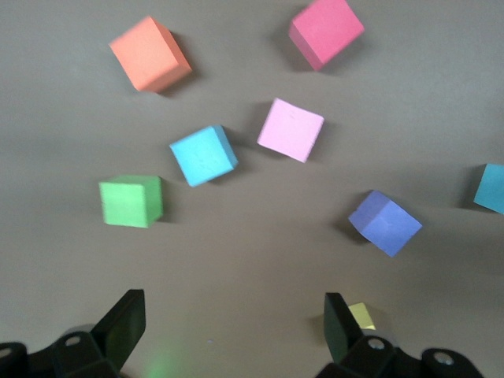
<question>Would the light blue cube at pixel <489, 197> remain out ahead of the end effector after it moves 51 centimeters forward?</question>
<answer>no</answer>
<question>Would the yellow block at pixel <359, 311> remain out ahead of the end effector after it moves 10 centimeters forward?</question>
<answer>yes</answer>
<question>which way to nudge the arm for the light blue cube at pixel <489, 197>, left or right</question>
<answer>To center on the light blue cube at pixel <489, 197>, the arm must translate right.</answer>
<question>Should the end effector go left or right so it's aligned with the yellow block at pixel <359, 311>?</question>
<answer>To grasp the yellow block at pixel <359, 311>, the jaws have to slide right.</answer>
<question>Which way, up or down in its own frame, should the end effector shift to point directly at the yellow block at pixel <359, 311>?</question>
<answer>In gripper coordinates, the vertical direction toward the yellow block at pixel <359, 311> is down.</answer>
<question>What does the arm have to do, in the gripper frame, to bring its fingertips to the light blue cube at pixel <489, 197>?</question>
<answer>The TCP reaches the light blue cube at pixel <489, 197> after a tool-frame translation of 34.8 centimeters to the right, 3.1 centimeters up and 27.5 centimeters forward.</answer>
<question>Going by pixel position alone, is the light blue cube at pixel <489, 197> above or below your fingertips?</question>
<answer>In the image, the light blue cube at pixel <489, 197> is above the fingertips.</answer>
